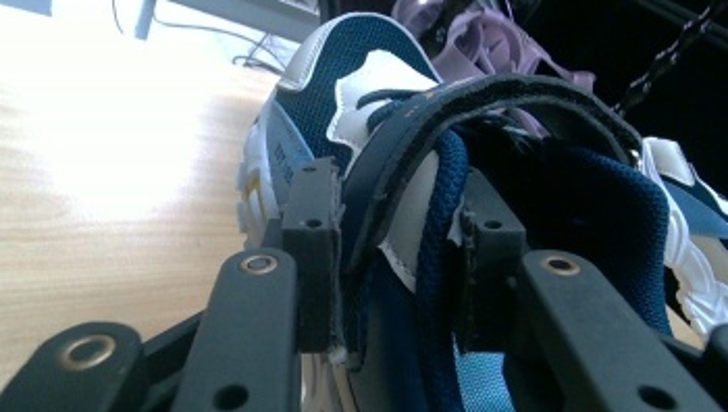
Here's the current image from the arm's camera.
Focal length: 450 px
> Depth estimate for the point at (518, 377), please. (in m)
0.074 m
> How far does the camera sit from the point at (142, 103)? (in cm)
38.1 cm
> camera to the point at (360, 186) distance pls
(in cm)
9.2 cm
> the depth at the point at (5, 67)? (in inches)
13.0 in
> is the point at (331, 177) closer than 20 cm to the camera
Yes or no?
yes
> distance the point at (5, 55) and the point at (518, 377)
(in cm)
42.8 cm
